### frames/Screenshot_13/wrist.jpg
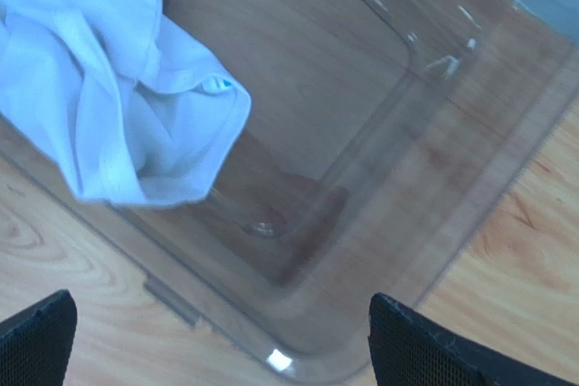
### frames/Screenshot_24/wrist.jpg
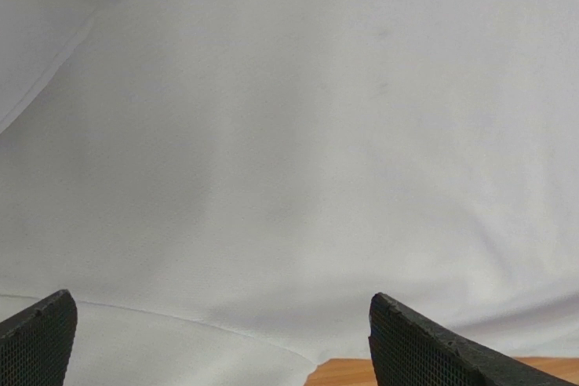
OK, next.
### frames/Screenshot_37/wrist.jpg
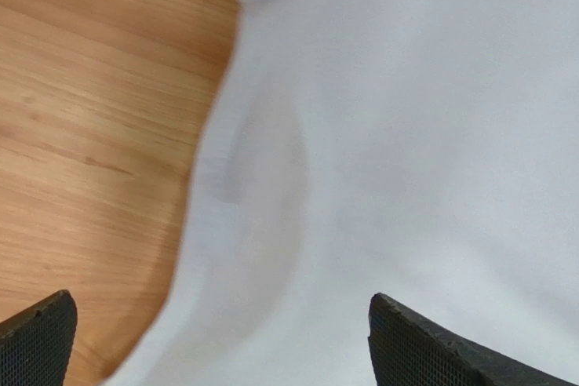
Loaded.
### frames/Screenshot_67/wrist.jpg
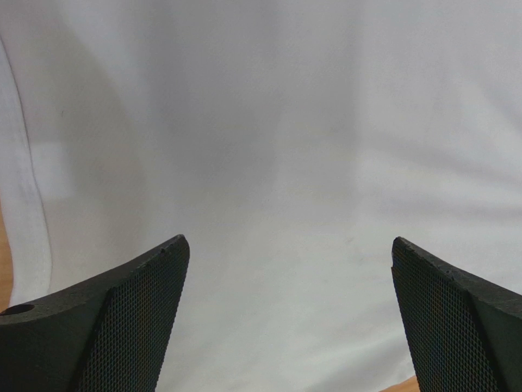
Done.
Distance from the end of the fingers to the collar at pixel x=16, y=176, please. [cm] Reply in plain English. Straight-line range from the fingertips to the collar at pixel x=16, y=176: 12.9 cm.
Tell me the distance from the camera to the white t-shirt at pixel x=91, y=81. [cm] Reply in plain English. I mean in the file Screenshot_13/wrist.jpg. The white t-shirt at pixel x=91, y=81 sits 27.6 cm from the camera.
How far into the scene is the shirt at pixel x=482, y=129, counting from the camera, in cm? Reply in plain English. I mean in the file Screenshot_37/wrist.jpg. From the lens, the shirt at pixel x=482, y=129 is about 23.9 cm away.
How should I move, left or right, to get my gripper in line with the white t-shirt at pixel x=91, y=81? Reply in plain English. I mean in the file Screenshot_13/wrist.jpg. With respect to the fingers, the white t-shirt at pixel x=91, y=81 is located on the left.
